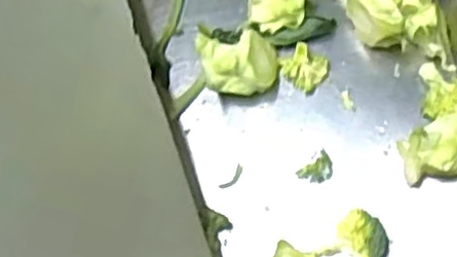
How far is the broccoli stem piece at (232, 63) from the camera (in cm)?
45.9
